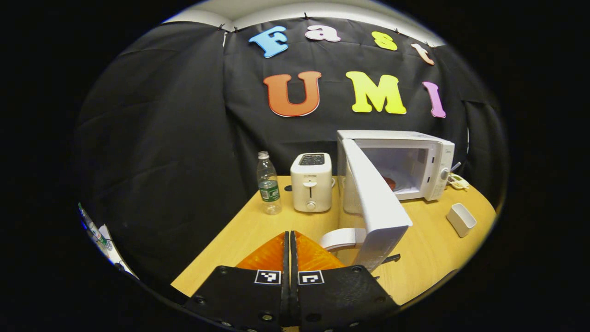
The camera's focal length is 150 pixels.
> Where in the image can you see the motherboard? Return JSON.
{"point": null}
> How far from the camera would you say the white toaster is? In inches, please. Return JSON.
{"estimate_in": 15.4}
